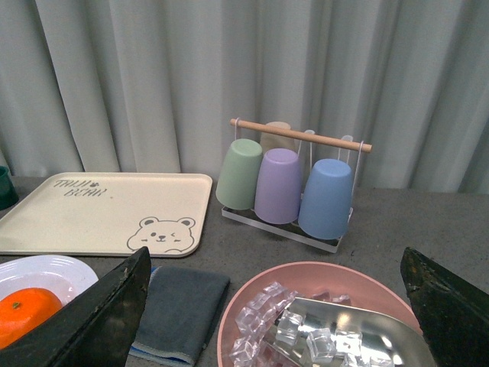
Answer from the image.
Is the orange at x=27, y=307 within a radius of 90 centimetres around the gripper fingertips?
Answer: yes
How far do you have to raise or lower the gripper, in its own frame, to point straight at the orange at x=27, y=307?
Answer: down 23.1 centimetres
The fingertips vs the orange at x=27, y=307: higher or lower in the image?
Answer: higher
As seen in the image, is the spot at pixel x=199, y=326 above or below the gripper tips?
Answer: below
